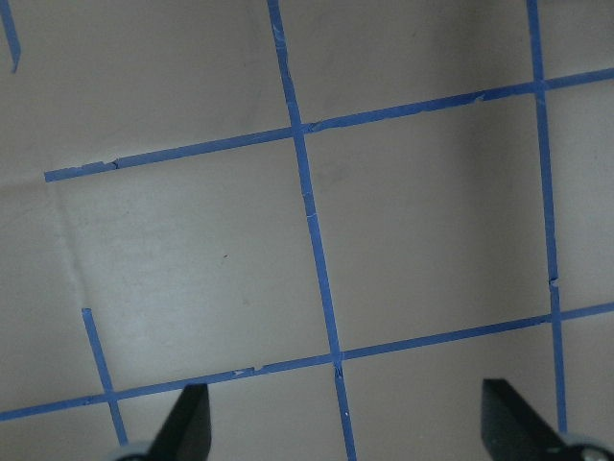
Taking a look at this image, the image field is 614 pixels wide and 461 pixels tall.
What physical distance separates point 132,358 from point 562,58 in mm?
524

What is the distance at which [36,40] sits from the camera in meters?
0.408

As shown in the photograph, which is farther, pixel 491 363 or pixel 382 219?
pixel 491 363

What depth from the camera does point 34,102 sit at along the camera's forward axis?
419 mm

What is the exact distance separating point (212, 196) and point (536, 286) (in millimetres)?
348

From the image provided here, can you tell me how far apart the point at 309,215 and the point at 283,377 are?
0.178 meters

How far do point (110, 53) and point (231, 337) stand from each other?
30.0 cm

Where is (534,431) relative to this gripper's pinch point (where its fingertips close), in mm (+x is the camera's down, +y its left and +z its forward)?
(-7, -45, -48)

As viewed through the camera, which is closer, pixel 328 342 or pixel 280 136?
pixel 280 136

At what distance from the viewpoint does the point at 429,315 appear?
0.470 metres

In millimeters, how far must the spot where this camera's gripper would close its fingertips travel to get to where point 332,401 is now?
351

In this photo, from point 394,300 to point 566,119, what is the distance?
24.5cm

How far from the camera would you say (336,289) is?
1.516 feet

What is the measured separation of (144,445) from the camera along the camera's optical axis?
1.612ft

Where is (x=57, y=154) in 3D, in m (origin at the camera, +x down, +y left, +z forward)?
(-0.074, 0.242, 0.429)

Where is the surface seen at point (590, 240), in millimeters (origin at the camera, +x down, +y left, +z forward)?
(10, -290, 459)

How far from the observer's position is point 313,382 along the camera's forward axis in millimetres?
481

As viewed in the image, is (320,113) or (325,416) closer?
(320,113)

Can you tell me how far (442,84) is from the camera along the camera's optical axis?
16.74 inches

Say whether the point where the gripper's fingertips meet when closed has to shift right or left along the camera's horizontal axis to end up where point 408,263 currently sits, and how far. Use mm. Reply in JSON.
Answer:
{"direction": "right", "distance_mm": 90}

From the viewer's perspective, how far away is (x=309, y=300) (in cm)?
46.3

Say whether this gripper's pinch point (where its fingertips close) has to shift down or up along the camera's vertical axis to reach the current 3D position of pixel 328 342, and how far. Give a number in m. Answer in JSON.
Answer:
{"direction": "down", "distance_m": 0.061}

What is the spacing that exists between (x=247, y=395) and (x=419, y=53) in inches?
15.34

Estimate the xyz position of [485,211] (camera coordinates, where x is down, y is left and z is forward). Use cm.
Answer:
(-1.9, -17.8, 45.0)

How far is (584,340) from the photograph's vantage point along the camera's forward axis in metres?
0.481
